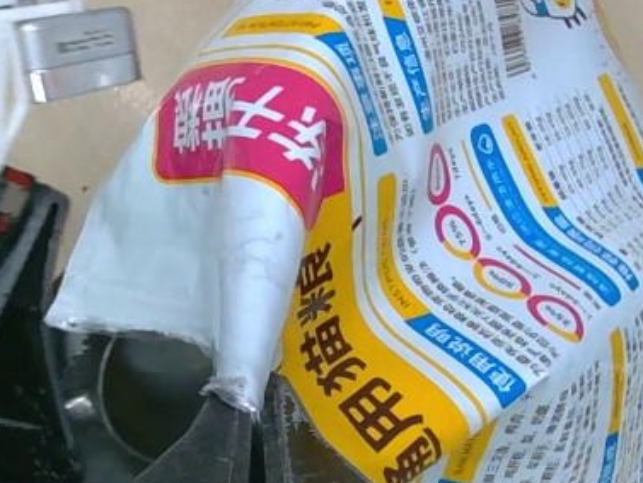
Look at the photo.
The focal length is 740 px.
How far is the spot at pixel <449, 127> from where the picture was taken, in mm? Leave out the unit. 218
How far is the spot at pixel <190, 5> from where the picture was taken, in mm? Leave out the unit. 431
How far is the spot at pixel <232, 57> from where the picture was taken, in mm? Leave out the unit. 179
How far is the spot at pixel <198, 231> from where the picture was taken, in mm? Leave out the unit. 164
How far is the spot at pixel <418, 308> from where the picture was taken, in mm? Leave out the unit. 190
How far is the spot at pixel <590, 374> from where the picture was taken, in mm? Leave out the unit. 220
